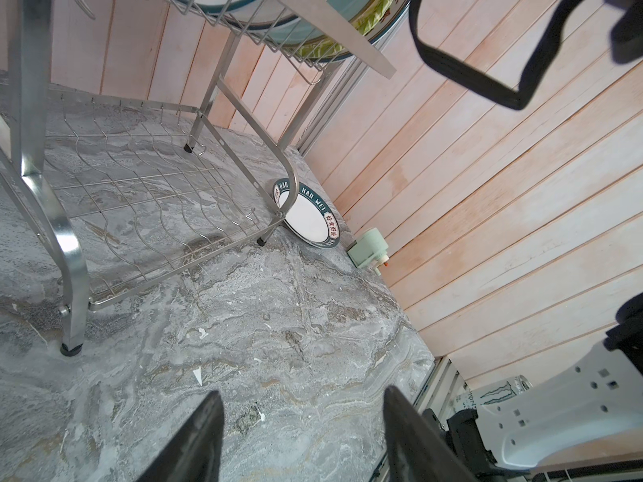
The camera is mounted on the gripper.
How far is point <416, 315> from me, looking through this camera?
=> 780 mm
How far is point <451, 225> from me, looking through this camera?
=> 716 mm
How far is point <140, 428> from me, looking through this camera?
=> 246 mm
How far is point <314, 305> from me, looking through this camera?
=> 508 mm
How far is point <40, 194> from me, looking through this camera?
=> 166 mm
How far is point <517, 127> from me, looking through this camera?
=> 633 mm
